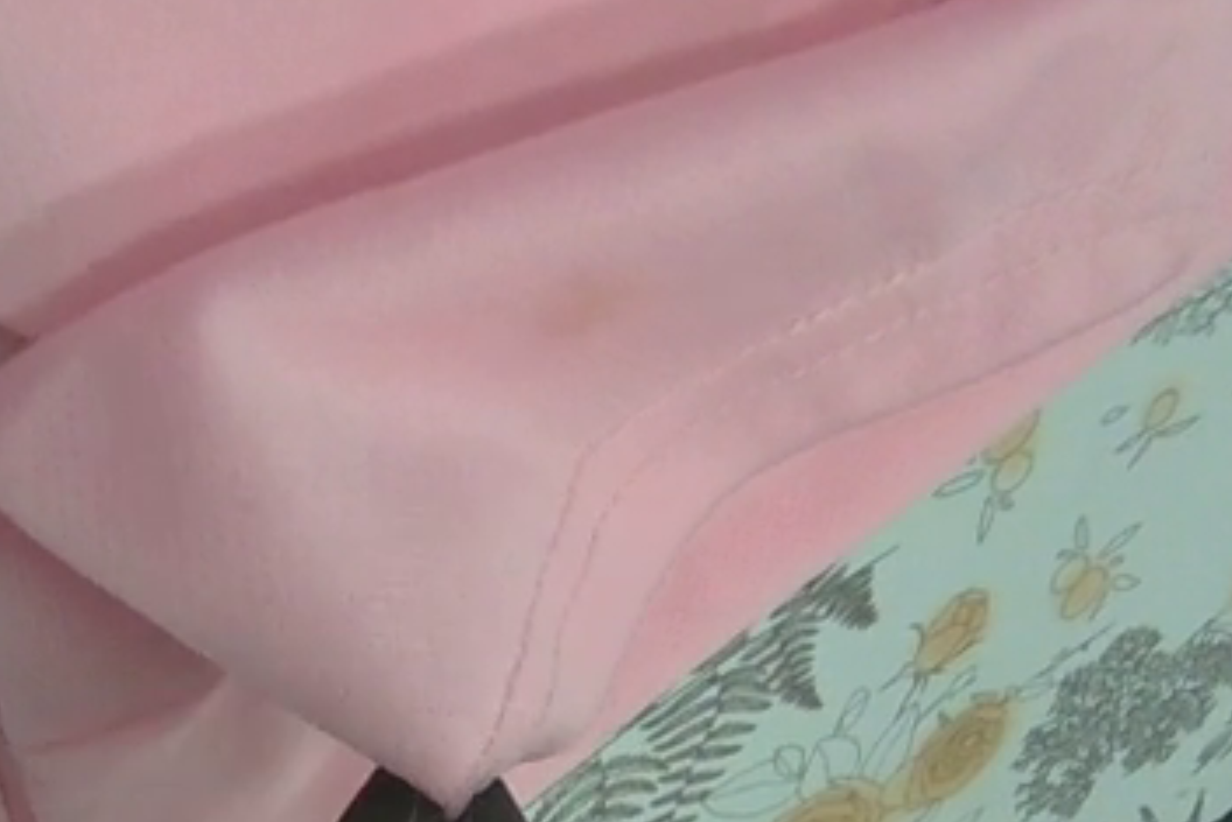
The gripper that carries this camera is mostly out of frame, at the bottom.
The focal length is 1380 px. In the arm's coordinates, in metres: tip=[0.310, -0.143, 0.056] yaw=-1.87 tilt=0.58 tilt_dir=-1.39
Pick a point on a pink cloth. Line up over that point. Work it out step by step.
Pink cloth: at (243, 281)
Spot straight below the gripper: (279, 589)
Offset right in the image ≈ -0.008 m
Offset up in the image ≈ 0.050 m
Image right, in the arm's axes = (cos(yaw), sin(yaw)) = (cos(-1.87), sin(-1.87)) = (-0.295, -0.956)
Image up, in the arm's axes = (-sin(yaw), cos(yaw)) = (0.956, -0.295)
Move = offset right × image right + offset up × image up = -0.008 × (-0.295, -0.956) + 0.050 × (0.956, -0.295) = (0.050, -0.007) m
Goal = tip + move = (0.310, -0.143) + (0.050, -0.007) = (0.360, -0.150) m
Length of the move = √(0.050² + (-0.007)²) = 0.050 m
Lined up to begin with (within 0.02 m)? 0.050 ≥ 0.02, so no
